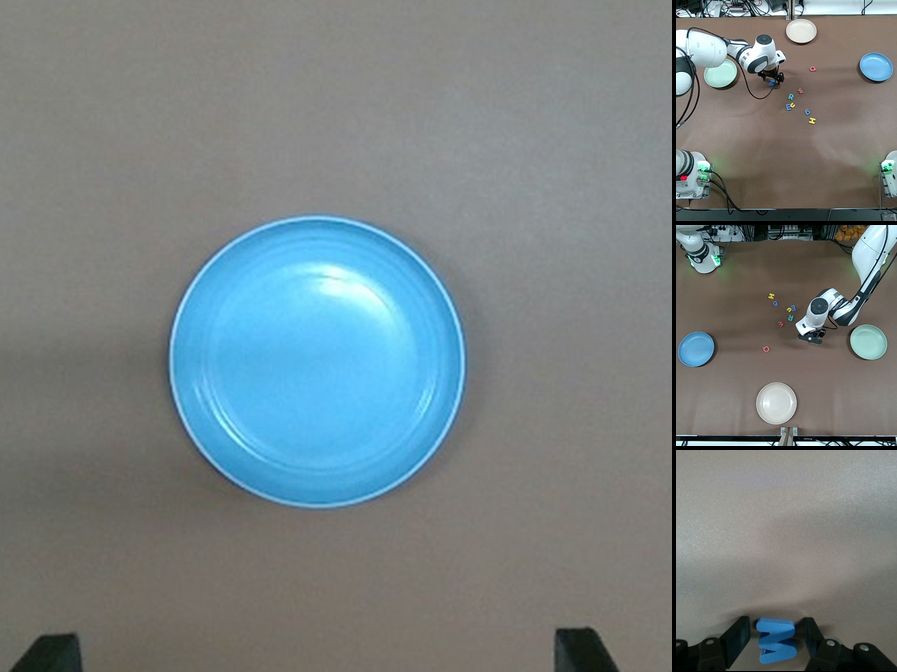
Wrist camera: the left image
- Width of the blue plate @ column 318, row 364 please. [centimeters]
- 20 centimeters
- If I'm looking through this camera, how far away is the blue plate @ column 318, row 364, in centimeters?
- 55 centimeters
